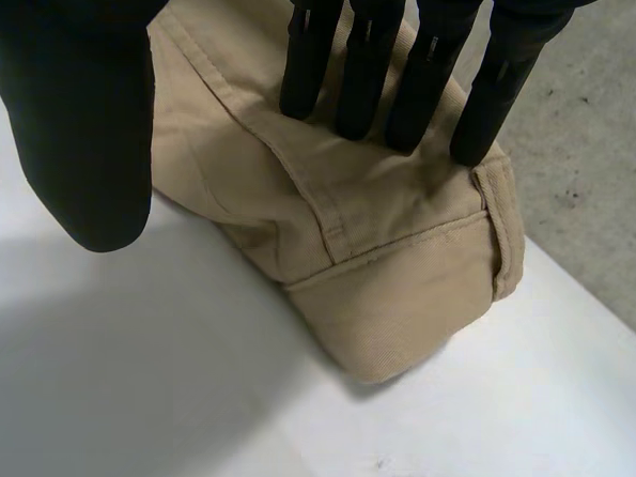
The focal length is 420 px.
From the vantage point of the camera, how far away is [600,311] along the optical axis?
0.494 meters

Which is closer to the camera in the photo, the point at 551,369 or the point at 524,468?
the point at 524,468

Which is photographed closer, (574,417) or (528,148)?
(574,417)

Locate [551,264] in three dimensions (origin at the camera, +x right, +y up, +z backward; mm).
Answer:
(287, -32, -525)

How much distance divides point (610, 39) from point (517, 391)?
49.2 centimetres

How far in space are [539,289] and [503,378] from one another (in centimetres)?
22.3

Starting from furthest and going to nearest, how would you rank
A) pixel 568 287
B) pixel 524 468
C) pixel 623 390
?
1. pixel 568 287
2. pixel 623 390
3. pixel 524 468

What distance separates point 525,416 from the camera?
19.6cm

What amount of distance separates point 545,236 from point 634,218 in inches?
3.81

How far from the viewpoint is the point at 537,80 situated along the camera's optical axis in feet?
1.786

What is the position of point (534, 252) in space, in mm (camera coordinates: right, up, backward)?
(265, -17, -519)

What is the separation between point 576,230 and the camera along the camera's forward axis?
0.546m

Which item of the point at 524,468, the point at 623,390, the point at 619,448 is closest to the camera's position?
the point at 524,468

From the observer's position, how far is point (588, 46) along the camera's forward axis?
0.509 m

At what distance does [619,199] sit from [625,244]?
55 mm

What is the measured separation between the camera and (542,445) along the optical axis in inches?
7.41

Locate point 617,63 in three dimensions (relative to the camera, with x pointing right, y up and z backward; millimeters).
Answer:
(353, 206, -496)

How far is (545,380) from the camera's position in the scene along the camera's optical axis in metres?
0.235

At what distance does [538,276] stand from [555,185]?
179 millimetres

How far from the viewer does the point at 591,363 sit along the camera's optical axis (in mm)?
318

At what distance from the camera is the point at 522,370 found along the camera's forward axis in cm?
22.5

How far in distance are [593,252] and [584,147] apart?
0.440 feet

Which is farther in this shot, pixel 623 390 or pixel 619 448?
pixel 623 390
